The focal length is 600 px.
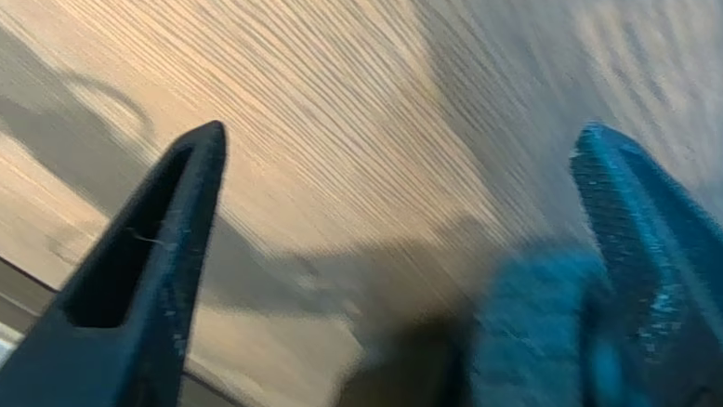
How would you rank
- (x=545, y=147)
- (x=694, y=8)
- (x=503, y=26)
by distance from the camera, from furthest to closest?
(x=545, y=147)
(x=503, y=26)
(x=694, y=8)

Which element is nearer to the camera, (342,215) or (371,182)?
(371,182)

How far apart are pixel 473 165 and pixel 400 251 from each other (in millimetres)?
123

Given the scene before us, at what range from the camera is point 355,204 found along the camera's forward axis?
16.33 inches

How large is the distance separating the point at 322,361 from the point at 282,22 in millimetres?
487

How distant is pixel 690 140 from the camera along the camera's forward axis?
28.5 cm

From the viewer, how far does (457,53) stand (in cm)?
28.0

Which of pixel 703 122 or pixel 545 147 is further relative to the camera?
pixel 545 147

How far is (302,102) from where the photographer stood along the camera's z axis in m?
0.340

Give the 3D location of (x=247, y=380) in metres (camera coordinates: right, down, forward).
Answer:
(-0.155, 0.240, 0.822)

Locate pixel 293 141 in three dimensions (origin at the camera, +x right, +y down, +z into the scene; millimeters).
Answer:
(-43, -39, 373)

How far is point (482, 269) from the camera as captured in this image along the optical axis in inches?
17.14

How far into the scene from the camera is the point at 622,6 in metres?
0.237

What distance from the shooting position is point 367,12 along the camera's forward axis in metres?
0.274

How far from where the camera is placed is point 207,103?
0.366 metres

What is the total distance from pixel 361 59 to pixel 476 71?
5.8cm

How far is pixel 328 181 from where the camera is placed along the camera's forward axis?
0.400 metres

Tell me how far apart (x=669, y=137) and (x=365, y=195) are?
0.612 feet

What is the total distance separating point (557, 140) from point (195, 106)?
0.216m

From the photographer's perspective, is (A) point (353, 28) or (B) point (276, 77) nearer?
(A) point (353, 28)

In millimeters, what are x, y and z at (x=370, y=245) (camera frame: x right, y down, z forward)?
(6, 32, 456)

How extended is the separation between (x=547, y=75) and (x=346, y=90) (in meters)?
0.106

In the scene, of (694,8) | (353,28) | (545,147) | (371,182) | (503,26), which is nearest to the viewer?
(694,8)
